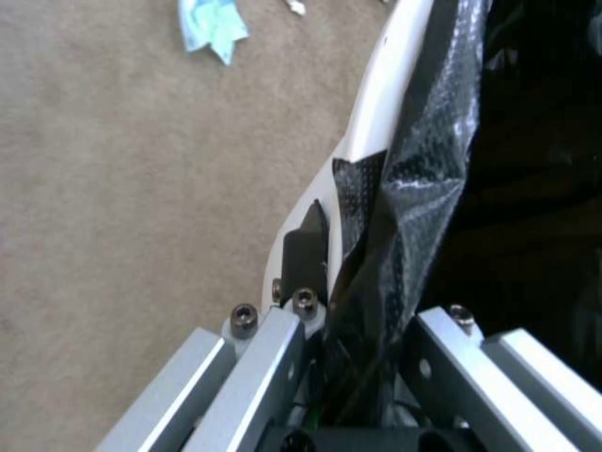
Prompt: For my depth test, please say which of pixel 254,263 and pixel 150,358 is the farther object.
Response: pixel 254,263

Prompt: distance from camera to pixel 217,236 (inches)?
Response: 14.9

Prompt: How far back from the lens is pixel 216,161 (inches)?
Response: 15.7

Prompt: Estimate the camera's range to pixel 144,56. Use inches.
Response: 14.8

